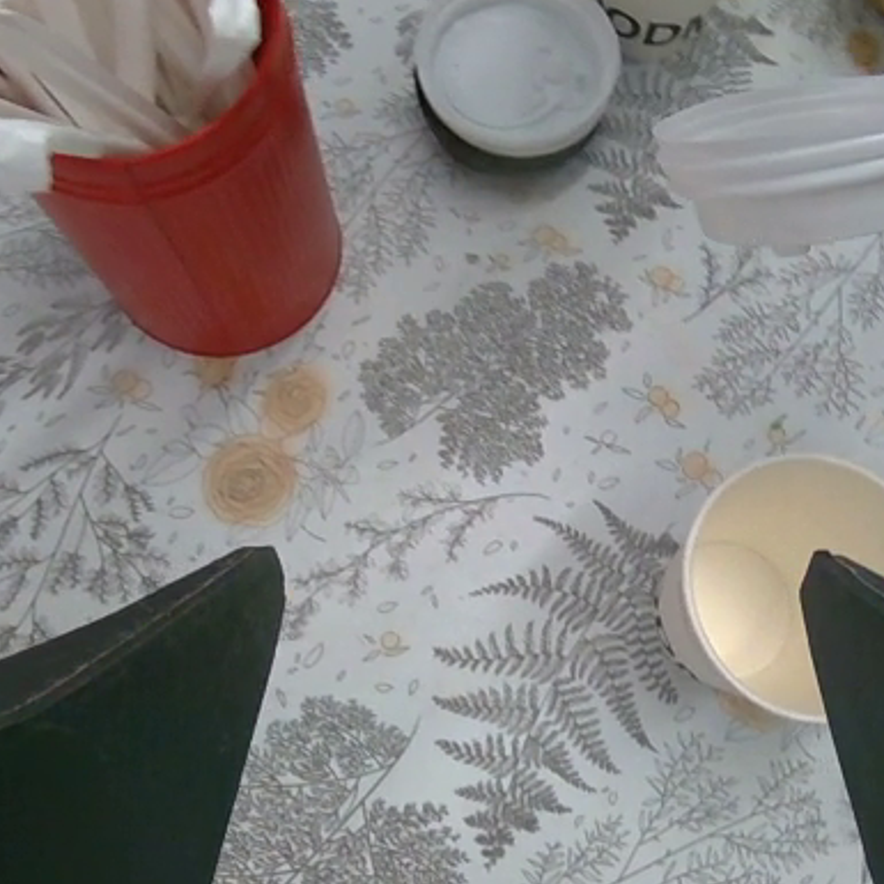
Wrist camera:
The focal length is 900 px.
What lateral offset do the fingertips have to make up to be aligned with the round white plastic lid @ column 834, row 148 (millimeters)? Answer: right 62
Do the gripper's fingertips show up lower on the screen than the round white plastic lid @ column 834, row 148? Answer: yes
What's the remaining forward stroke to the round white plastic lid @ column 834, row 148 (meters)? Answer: 0.096
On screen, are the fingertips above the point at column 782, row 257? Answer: no
